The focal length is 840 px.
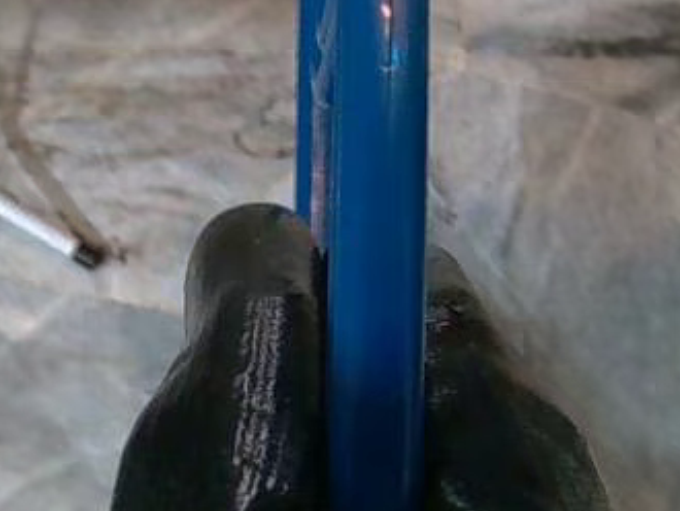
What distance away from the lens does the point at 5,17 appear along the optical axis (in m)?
1.034

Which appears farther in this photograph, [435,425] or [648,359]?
[648,359]

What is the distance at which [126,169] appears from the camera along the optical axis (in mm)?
940

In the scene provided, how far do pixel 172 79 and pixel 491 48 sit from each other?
359mm

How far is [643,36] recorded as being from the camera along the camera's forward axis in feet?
2.667

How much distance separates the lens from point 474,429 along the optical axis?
63 millimetres

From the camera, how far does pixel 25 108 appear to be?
39.40 inches

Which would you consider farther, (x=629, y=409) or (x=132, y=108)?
(x=132, y=108)

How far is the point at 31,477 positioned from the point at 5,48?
53.5 centimetres

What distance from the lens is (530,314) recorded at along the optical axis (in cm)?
79.2

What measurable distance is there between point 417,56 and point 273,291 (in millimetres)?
23

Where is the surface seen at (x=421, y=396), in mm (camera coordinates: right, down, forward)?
(6, 10, 62)

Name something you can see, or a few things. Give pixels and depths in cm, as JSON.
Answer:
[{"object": "blue bar", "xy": [378, 134], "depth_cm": 6.1}]

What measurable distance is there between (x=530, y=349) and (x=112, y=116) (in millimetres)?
537

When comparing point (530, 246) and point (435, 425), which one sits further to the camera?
point (530, 246)

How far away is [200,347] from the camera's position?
0.221ft

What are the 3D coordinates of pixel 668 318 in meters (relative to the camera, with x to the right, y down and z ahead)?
(0.286, 0.054, 0.760)

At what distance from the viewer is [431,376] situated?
0.219 ft
